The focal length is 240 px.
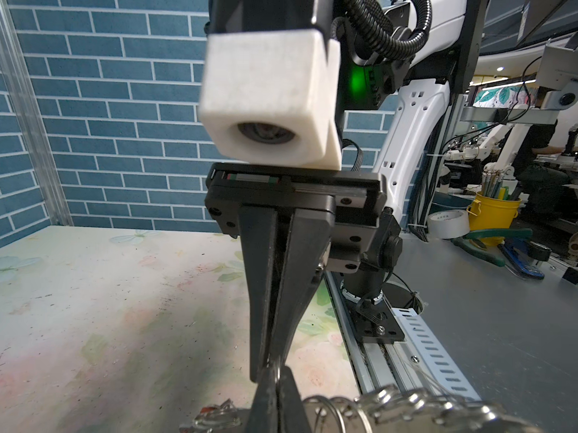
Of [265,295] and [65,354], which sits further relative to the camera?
[65,354]

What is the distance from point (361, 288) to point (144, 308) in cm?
34.6

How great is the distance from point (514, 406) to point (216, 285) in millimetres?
426

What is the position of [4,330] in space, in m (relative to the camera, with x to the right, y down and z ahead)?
(-0.398, 0.147, 0.303)

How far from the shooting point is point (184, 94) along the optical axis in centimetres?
59.4

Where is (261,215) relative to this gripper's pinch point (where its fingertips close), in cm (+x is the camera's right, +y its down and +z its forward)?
(-0.7, -5.8, 2.5)

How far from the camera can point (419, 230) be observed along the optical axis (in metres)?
0.707

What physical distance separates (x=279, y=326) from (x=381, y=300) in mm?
352

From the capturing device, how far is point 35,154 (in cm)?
59.4

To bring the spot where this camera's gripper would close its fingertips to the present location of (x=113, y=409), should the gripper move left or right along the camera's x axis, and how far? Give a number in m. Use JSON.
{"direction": "left", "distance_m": 0.177}

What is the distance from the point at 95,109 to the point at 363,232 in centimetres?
74.2

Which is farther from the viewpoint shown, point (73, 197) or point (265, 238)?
point (73, 197)

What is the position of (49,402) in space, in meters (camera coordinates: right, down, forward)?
(-0.254, 0.183, 0.226)

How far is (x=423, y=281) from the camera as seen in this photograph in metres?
0.499

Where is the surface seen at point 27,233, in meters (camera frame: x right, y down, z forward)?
(-0.668, 0.039, 0.579)

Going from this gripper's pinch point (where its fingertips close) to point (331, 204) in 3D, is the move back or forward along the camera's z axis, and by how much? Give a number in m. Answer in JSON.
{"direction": "forward", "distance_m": 0.027}

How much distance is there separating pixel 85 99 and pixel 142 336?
58.2 cm

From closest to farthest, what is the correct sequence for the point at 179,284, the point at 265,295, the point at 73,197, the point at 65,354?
the point at 265,295 < the point at 65,354 < the point at 179,284 < the point at 73,197

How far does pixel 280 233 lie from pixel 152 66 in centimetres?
64.5

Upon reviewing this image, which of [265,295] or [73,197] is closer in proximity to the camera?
[265,295]

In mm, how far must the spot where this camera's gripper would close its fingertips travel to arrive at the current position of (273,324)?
21

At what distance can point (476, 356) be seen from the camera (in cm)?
33.4

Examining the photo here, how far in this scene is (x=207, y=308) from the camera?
0.377 meters

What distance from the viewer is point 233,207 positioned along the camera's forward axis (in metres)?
0.120

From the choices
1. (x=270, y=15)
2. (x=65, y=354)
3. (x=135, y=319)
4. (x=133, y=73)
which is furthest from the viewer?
(x=133, y=73)

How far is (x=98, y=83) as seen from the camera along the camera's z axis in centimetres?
57.9

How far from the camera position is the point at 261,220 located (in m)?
0.113
